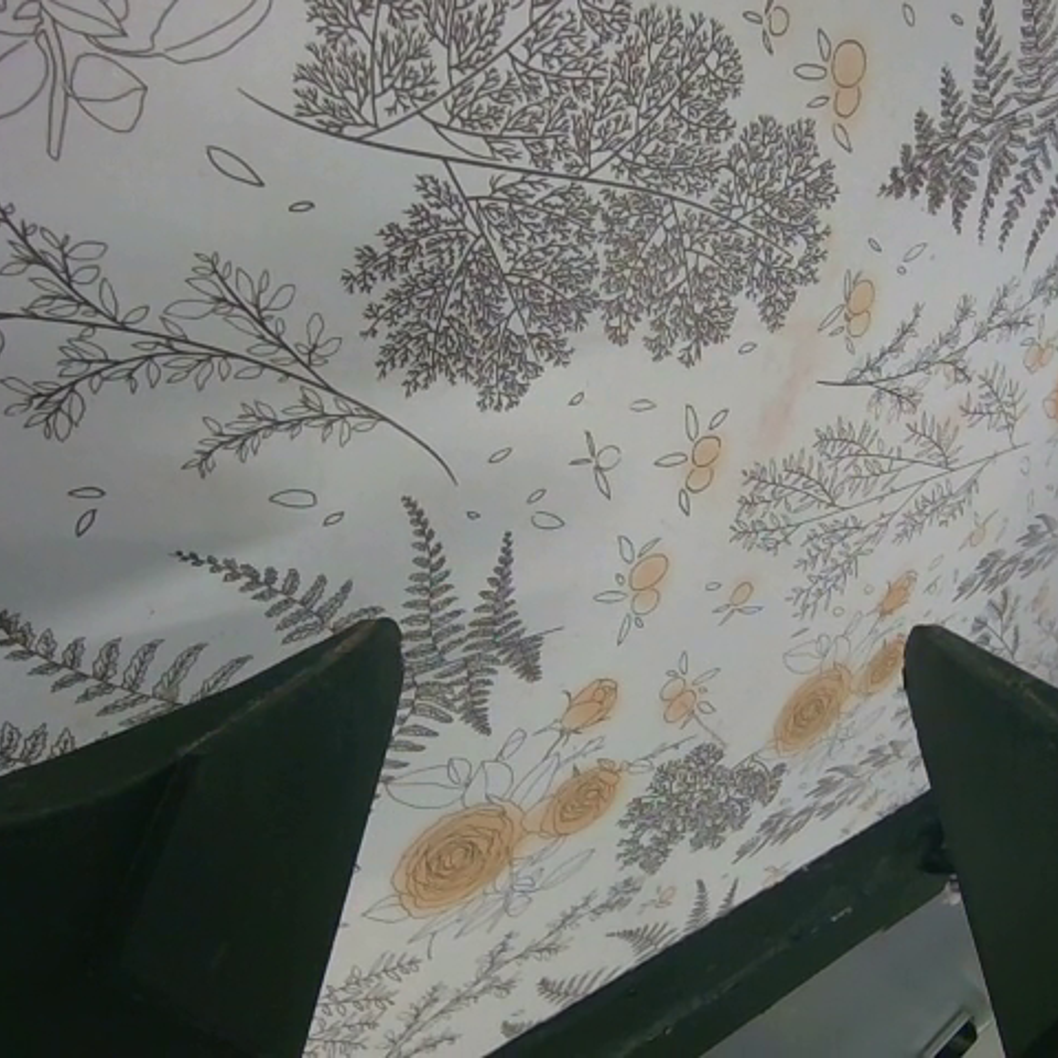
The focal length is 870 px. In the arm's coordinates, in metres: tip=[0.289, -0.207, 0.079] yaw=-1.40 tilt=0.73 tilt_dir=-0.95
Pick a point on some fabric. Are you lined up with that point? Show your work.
Fabric: at (664, 353)
Where the gripper would land, going straight down: (477, 497)
Offset right in the picture ~ 0.050 m
Offset up in the picture ~ 0.022 m
Picture right, in the arm's axes = (cos(yaw), sin(yaw)) = (cos(-1.40), sin(-1.40)) = (0.170, -0.985)
Picture up, in the arm's axes = (-sin(yaw), cos(yaw)) = (0.985, 0.170)
Move = offset right * picture right + offset up * picture up = 0.050 * (0.170, -0.985) + 0.022 * (0.985, 0.170) = (0.030, -0.046) m
Target = tip + move = (0.289, -0.207) + (0.030, -0.046) = (0.319, -0.253) m
Distance to move = sqrt(0.030**2 + (-0.046)**2) = 0.055 m
Lined up (within 0.02 m)? 0.055 >= 0.02, so no
